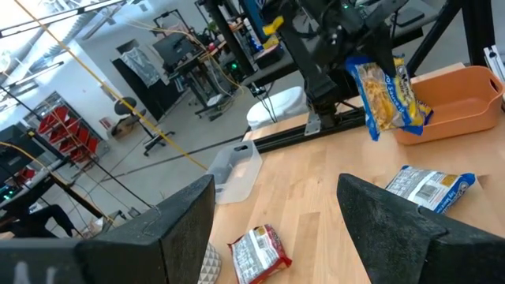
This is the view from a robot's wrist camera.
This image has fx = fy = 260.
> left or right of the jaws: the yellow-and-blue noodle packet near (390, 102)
right
